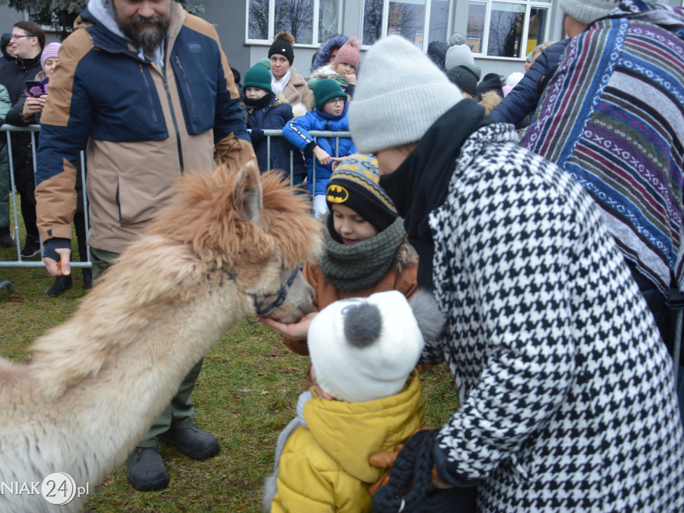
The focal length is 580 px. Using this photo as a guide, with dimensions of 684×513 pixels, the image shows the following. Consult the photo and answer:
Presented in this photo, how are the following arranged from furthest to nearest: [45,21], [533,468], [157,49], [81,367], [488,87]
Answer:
[45,21], [488,87], [157,49], [81,367], [533,468]

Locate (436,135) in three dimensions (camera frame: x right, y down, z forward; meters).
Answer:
(0.26, -0.33, 1.57)

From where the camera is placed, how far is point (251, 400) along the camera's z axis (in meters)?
4.46

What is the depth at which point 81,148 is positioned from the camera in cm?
322

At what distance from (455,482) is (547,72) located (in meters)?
3.62

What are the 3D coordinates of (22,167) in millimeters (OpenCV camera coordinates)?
(-3873, -1074, 7029)

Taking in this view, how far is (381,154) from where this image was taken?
178cm

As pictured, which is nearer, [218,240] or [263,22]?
[218,240]

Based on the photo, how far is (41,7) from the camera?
11543 mm

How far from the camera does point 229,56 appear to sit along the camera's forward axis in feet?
54.6

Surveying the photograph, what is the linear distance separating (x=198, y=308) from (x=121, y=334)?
27cm

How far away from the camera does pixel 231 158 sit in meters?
3.80

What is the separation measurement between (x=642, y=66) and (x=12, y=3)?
1349 cm

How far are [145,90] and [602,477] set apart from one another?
109 inches

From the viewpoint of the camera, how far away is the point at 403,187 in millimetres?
1733

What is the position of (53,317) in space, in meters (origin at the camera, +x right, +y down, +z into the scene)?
(-2.94, 0.63, 5.92)

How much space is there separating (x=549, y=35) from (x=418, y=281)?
1939 centimetres

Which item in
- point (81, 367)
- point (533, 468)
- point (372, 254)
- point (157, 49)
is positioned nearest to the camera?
point (533, 468)

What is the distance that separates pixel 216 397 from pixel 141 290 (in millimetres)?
2702

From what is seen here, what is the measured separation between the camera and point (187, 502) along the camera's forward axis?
331 cm

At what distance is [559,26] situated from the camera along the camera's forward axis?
1774 centimetres

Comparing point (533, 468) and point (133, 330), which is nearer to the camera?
point (533, 468)

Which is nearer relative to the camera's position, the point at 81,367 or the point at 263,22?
the point at 81,367
